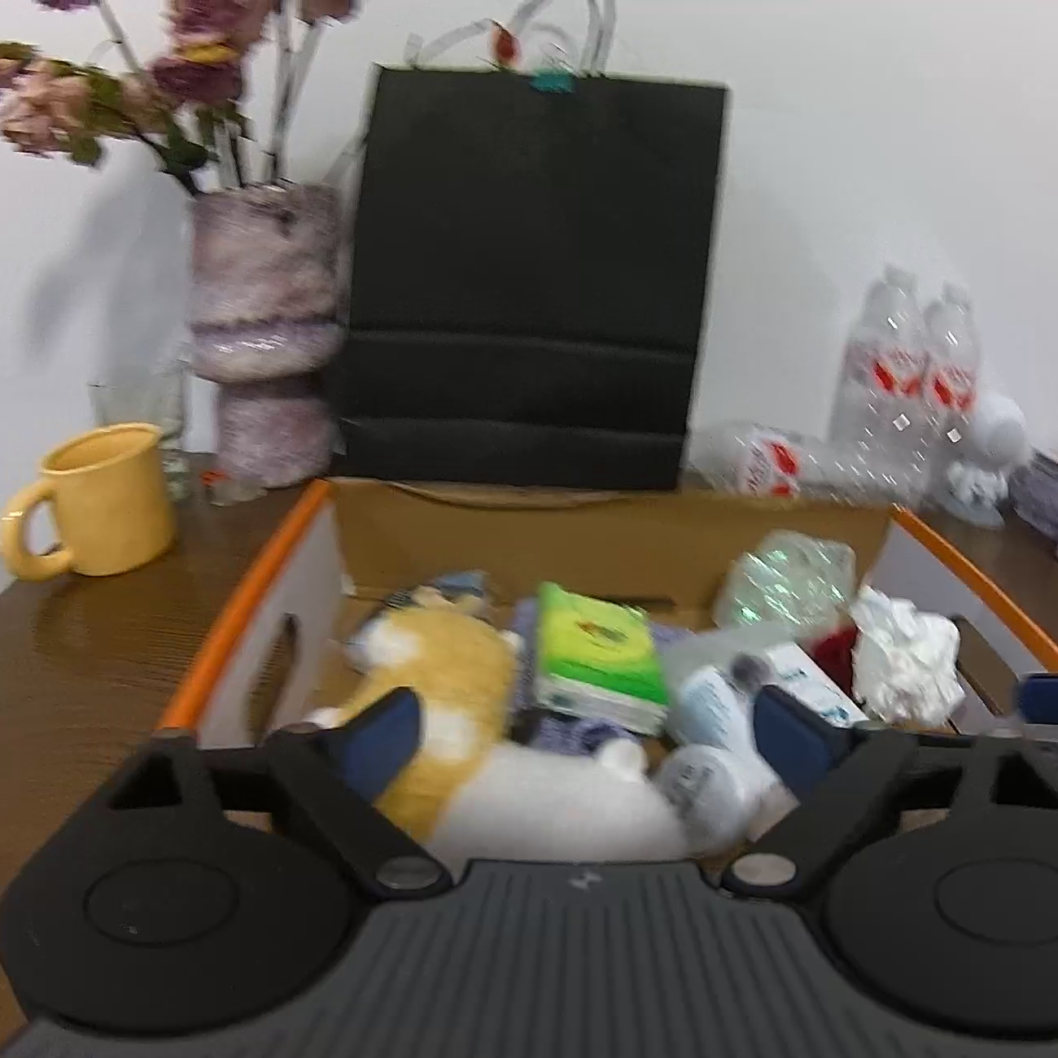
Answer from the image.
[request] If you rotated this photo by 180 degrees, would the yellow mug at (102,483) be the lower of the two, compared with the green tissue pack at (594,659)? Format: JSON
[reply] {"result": "yes"}
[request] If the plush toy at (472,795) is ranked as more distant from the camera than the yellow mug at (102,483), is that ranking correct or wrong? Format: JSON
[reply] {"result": "wrong"}
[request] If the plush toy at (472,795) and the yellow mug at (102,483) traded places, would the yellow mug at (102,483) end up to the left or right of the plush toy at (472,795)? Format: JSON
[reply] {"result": "right"}
